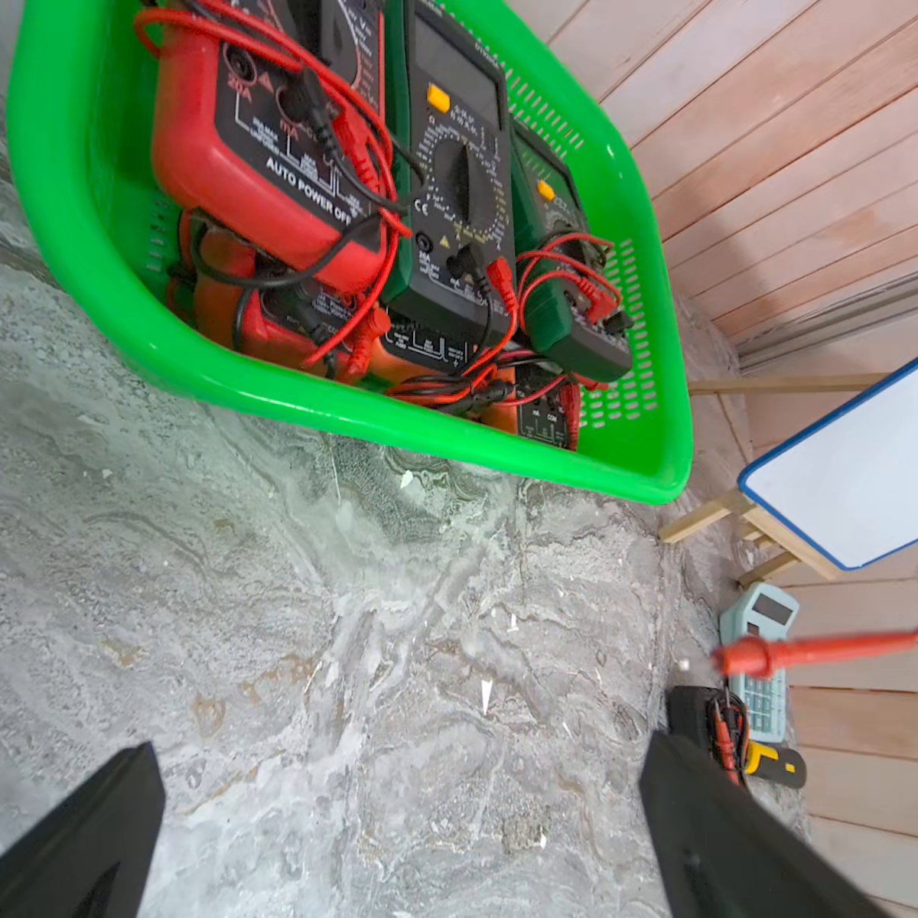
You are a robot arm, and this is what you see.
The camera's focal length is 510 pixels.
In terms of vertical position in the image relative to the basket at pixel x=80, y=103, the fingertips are further down.
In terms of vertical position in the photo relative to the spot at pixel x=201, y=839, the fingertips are further up.
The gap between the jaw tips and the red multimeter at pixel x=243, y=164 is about 15.2 centimetres.
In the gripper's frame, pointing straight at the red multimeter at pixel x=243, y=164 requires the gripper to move up.
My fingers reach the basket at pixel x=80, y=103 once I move 8.6 centimetres to the left, 10.8 centimetres up and 10.2 centimetres forward.
